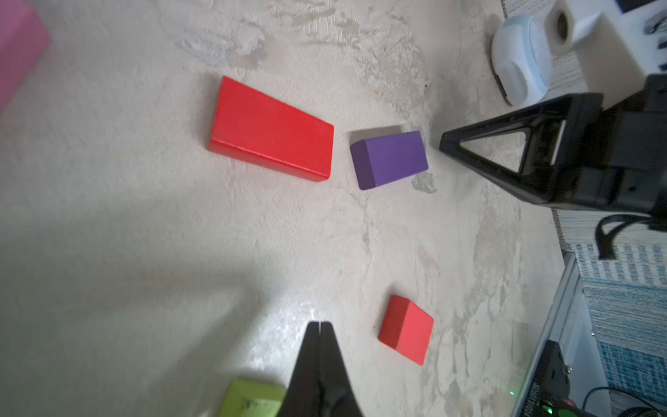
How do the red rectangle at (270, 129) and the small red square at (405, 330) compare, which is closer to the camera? the red rectangle
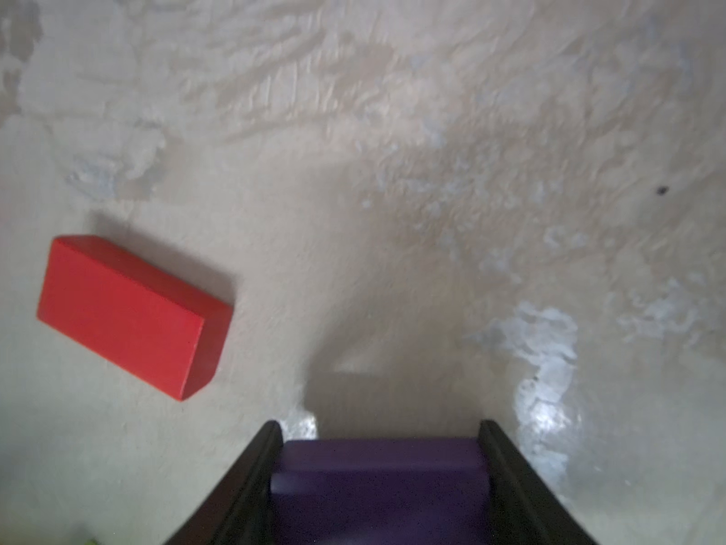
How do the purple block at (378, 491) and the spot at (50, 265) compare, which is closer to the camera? the purple block at (378, 491)
